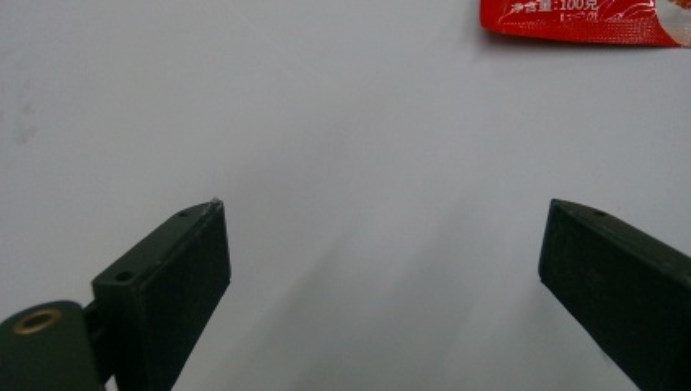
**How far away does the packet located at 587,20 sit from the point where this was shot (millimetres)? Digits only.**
163

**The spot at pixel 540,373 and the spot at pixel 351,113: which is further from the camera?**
spot at pixel 351,113

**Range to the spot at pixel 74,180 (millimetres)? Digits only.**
175

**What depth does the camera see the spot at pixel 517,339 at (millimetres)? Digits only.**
114

